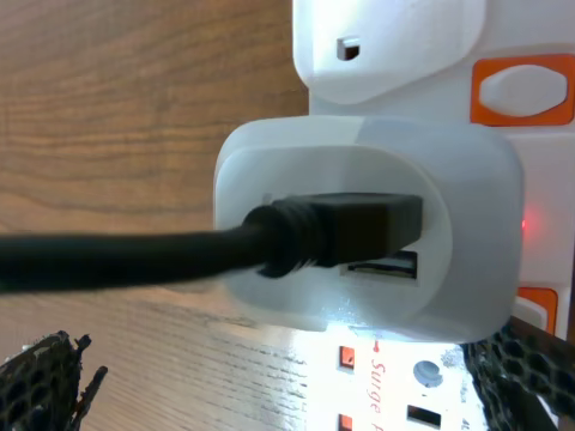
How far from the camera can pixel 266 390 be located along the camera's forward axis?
166 mm

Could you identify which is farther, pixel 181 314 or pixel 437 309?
pixel 181 314

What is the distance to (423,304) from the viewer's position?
7.4cm

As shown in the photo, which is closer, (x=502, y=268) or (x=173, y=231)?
(x=502, y=268)

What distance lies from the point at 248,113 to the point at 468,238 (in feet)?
0.347

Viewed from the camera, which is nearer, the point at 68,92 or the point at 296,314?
the point at 296,314

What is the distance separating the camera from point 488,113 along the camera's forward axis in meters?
0.093

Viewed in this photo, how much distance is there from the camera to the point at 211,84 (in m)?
0.160

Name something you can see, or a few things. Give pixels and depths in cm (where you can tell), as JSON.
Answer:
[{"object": "white adapter", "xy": [373, 171], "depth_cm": 7.3}, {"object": "small red light", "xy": [526, 224]}]

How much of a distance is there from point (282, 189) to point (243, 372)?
0.116 metres

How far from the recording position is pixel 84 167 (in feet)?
0.671

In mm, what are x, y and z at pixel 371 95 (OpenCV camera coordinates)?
(21, -31, 101)

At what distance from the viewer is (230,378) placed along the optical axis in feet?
0.573

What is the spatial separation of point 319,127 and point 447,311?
1.70 inches

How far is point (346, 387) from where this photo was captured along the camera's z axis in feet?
0.404

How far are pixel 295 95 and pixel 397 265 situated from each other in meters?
0.089

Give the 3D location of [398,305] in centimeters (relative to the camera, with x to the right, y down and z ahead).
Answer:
(2.1, 1.7, 7.6)

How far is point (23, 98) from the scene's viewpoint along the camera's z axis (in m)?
0.224
